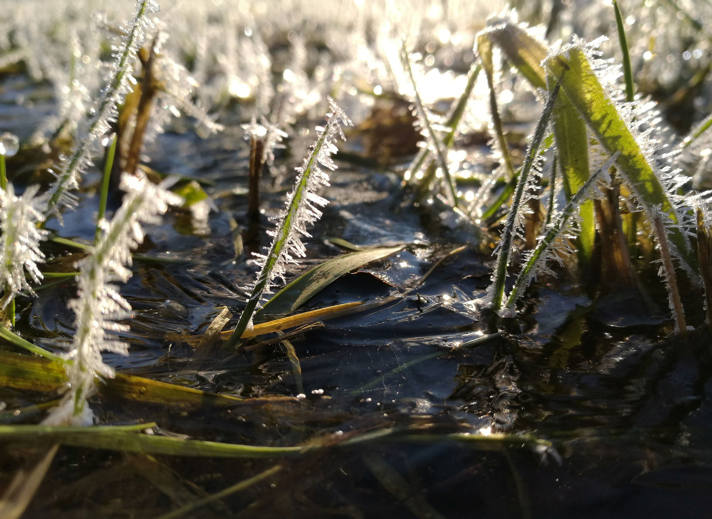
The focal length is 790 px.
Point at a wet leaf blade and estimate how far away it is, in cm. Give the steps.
Location: (321, 279)
Edges: (256, 315), (404, 245)
Apparent span = sqrt((404 - 256)**2 + (315 - 245)**2) = 164 px
Physical span ~ 4.0 cm
Distance from the camera = focal length * physical span / apparent span = 790 * 4.0 / 164 = 19.3 cm
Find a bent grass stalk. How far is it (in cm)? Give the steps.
Location: (295, 215)
Edges: (234, 347), (343, 112)
Apparent span = sqrt((343 - 234)**2 + (347 - 112)**2) = 259 px
Physical span ~ 5.4 cm
Distance from the camera = focal length * physical span / apparent span = 790 * 5.4 / 259 = 16.5 cm
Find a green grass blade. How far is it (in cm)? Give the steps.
Location: (517, 203)
Edges: (491, 305), (557, 82)
Apparent span = sqrt((557 - 491)**2 + (305 - 82)**2) = 233 px
Physical span ~ 5.1 cm
Distance from the camera = focal length * physical span / apparent span = 790 * 5.1 / 233 = 17.3 cm
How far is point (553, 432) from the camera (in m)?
0.155
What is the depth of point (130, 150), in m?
0.260
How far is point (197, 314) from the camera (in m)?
0.192
